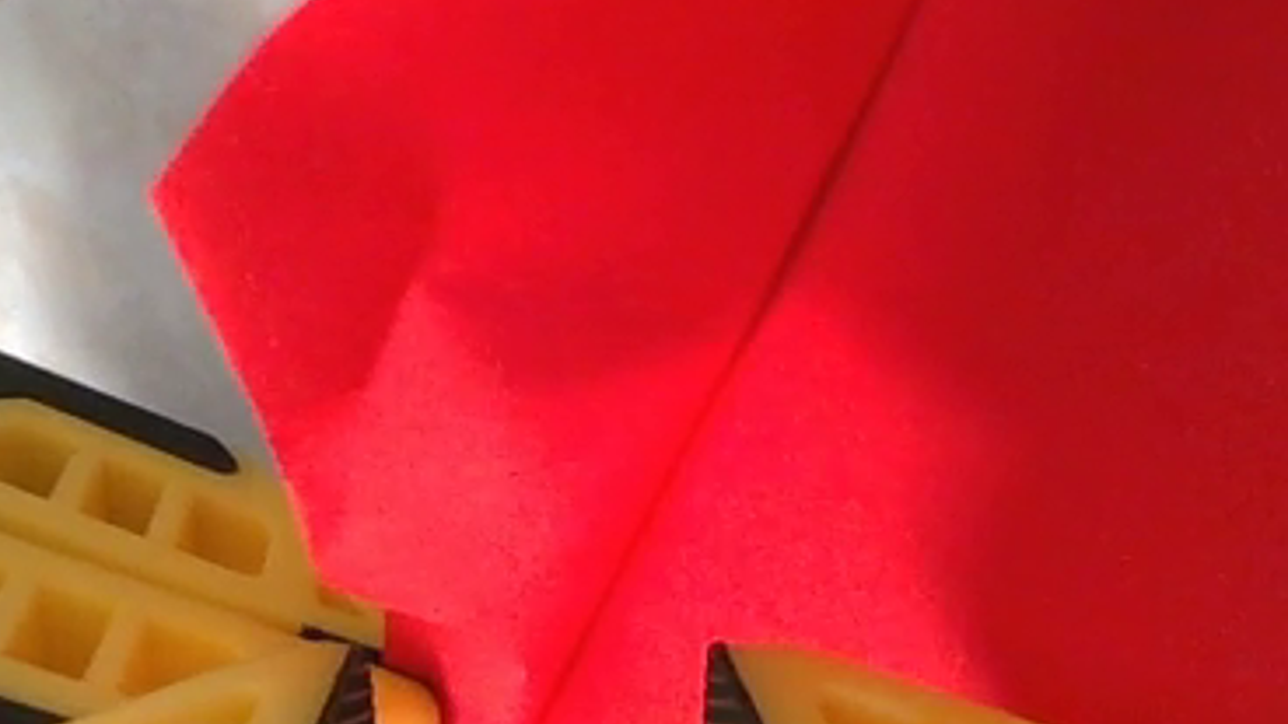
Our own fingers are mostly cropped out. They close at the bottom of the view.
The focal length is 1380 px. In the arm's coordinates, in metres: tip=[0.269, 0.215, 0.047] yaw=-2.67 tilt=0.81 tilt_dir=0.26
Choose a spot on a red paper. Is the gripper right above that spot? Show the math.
Red paper: pixel (957, 173)
Where the gripper would land: (851, 511)
Gap right in the picture ≈ 0.007 m
Gap up in the picture ≈ 0.032 m
Picture right, in the arm's axes = (cos(yaw), sin(yaw)) = (cos(-2.67), sin(-2.67)) = (-0.891, -0.454)
Picture up, in the arm's axes = (-sin(yaw), cos(yaw)) = (0.454, -0.891)
Move = gap right * picture right + gap up * picture up = 0.007 * (-0.891, -0.454) + 0.032 * (0.454, -0.891) = (0.008, -0.032) m
Target = tip + move = (0.269, 0.215) + (0.008, -0.032) = (0.277, 0.183) m
Distance to move = sqrt(0.008^2 + (-0.032)^2) = 0.033 m
Lined up (within 0.02 m)? 0.033 >= 0.02, so no
